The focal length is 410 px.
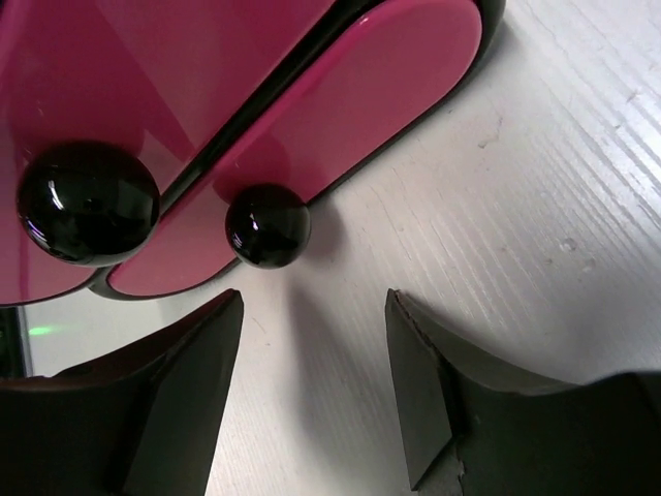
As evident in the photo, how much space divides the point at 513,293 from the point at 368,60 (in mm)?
81

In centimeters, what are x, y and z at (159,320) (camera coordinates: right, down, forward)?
(-10.5, 4.1, 24.8)

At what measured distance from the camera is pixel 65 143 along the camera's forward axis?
9.3 centimetres

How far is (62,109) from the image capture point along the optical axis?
8.5cm

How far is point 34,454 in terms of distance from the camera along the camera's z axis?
50 mm

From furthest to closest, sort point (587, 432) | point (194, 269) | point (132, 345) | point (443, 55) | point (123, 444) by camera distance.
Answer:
point (194, 269) > point (443, 55) > point (132, 345) > point (123, 444) > point (587, 432)

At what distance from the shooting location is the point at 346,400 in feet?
0.529

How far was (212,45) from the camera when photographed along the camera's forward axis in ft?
0.278

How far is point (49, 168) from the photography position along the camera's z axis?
90mm

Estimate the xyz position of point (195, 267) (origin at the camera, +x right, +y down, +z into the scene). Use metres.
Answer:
(-0.061, 0.006, 0.182)

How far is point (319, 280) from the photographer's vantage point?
0.172 meters

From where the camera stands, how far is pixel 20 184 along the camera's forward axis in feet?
0.311

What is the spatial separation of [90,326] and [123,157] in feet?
0.866

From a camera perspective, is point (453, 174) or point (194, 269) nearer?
point (453, 174)

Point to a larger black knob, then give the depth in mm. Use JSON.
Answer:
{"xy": [88, 202], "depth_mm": 90}

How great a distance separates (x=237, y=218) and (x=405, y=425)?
3.25 inches

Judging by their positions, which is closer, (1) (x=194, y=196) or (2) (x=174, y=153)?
(2) (x=174, y=153)
